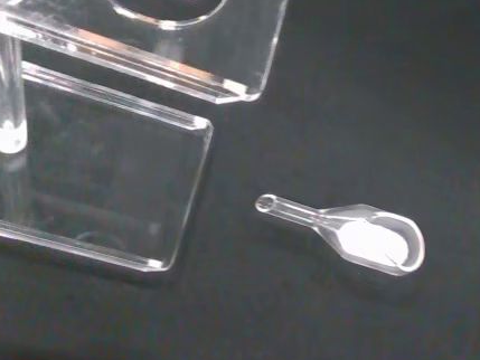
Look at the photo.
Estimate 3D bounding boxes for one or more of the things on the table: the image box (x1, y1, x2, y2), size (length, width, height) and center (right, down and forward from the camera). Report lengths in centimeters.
1. clear plastic scoop: [256, 195, 425, 276]; [10.4, 3.2, 1.7]; [6.2, 3.1, 40.8] cm

